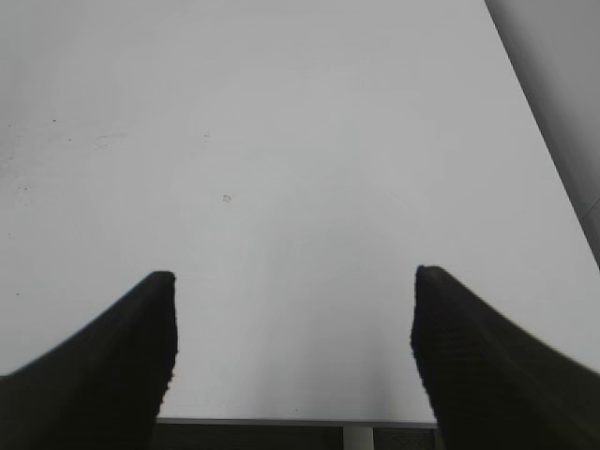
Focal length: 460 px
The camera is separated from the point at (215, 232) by 38.9 centimeters.
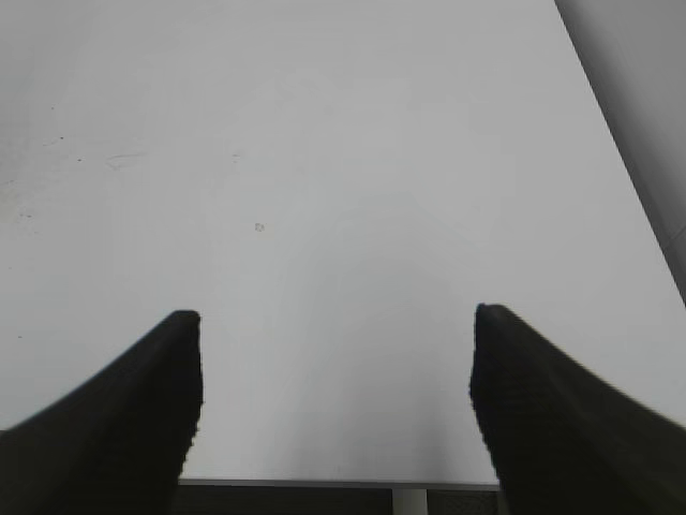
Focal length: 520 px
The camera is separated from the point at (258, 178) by 44.0 centimeters.
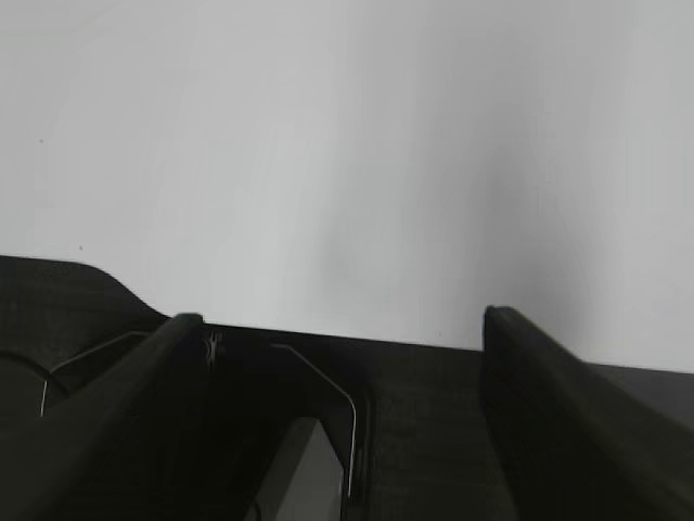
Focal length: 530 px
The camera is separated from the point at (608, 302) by 25.8 centimeters.
